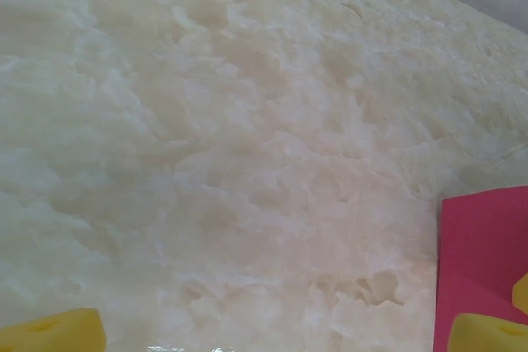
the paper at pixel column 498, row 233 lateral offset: right: 179mm
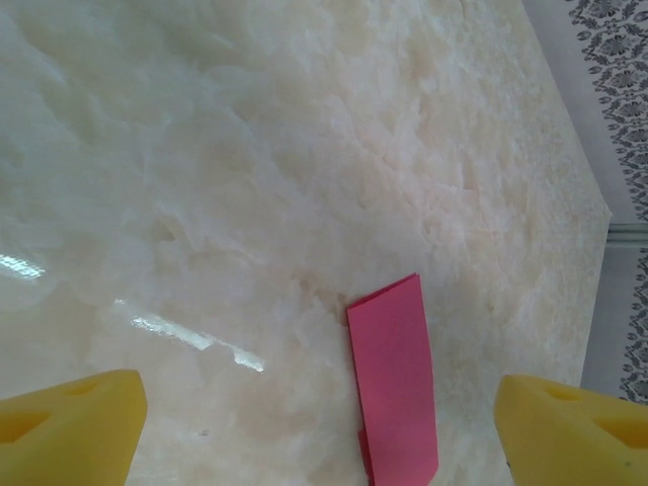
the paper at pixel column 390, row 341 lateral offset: right: 56mm
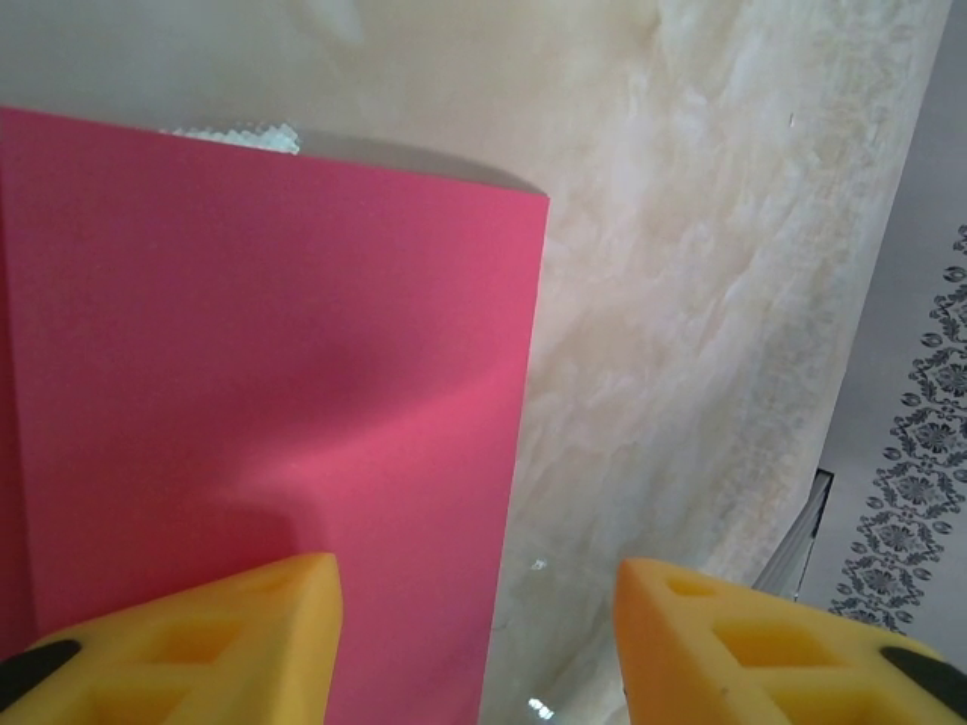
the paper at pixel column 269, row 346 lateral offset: left: 28mm
